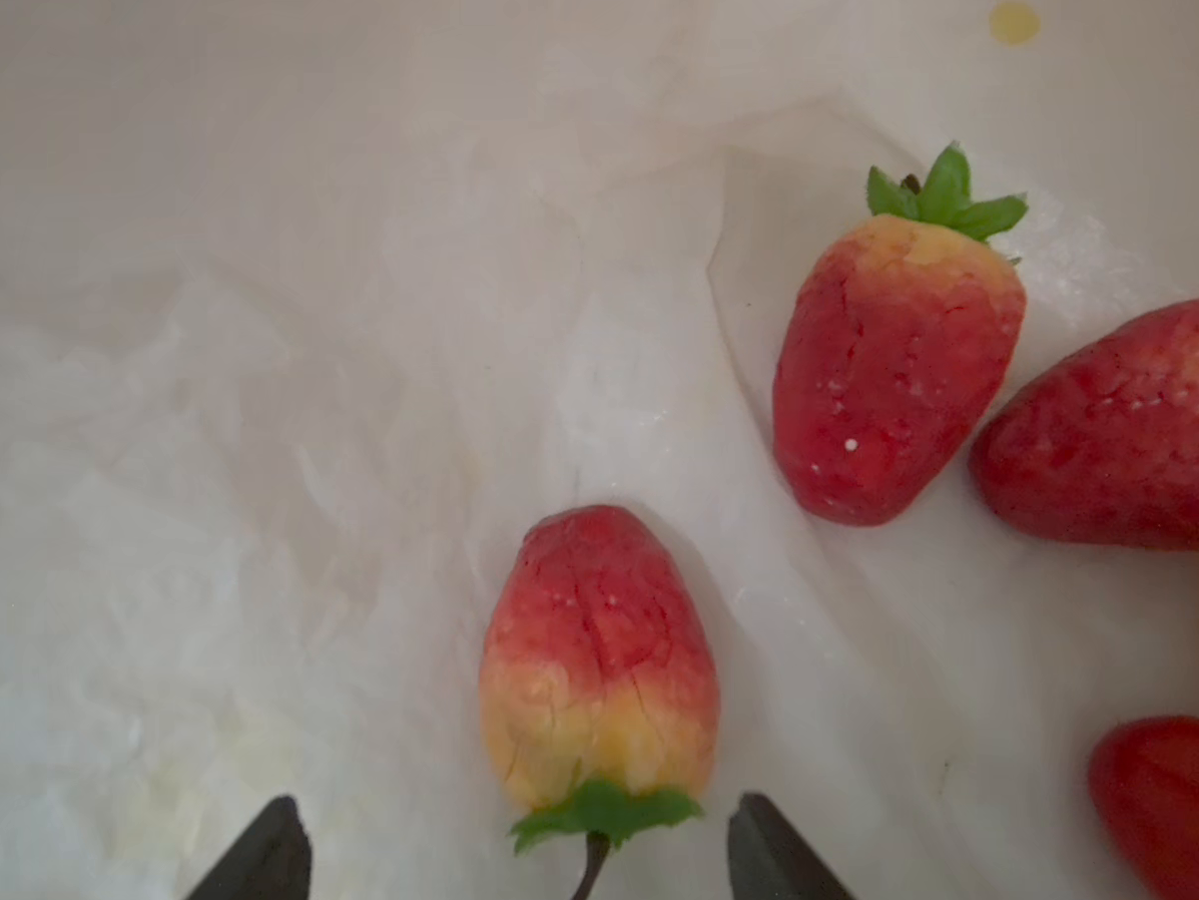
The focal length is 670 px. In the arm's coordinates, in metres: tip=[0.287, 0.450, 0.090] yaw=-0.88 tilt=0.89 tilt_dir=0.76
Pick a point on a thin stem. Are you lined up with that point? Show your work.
Thin stem: pixel (579, 891)
Where the gripper would land if lowered vertically: (526, 816)
Error right in the picture ≈ 0.011 m
Error up in the picture ≈ -0.015 m
Picture right, in the arm's axes = (cos(yaw), sin(yaw)) = (cos(-0.88), sin(-0.88)) = (0.637, -0.771)
Picture up, in the arm's axes = (-sin(yaw), cos(yaw)) = (0.771, 0.637)
Move = error right × picture right + error up × picture up = 0.011 × (0.637, -0.771) + (-0.015) × (0.771, 0.637) = (-0.005, -0.018) m
Goal = tip + move = (0.287, 0.450) + (-0.005, -0.018) = (0.282, 0.432) m
Length of the move = √((-0.005)² + (-0.018)²) = 0.019 m
Lined up (within 0.02 m)? 0.019 < 0.02, so yes
